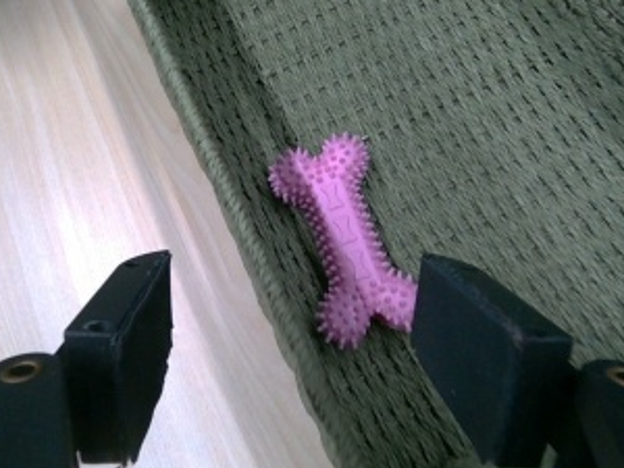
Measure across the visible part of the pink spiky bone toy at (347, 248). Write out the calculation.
Actual size ≈ 9.6 cm
Edges: (317, 155), (371, 319)
Size in the image = √((371 − 317)² + (319 − 155)²) = 173 px
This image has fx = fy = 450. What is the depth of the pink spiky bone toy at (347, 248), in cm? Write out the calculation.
Depth = focal length × actual size ÷ size in the image = 450 × 9.6 ÷ 173 = 25.0 cm
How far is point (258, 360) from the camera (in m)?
0.26
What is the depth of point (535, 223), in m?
0.26
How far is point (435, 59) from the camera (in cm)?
29.7
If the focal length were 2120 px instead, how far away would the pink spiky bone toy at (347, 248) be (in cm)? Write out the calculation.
Depth = focal length × actual size ÷ size in the image = 2120 × 9.6 ÷ 173 = 117.6 cm
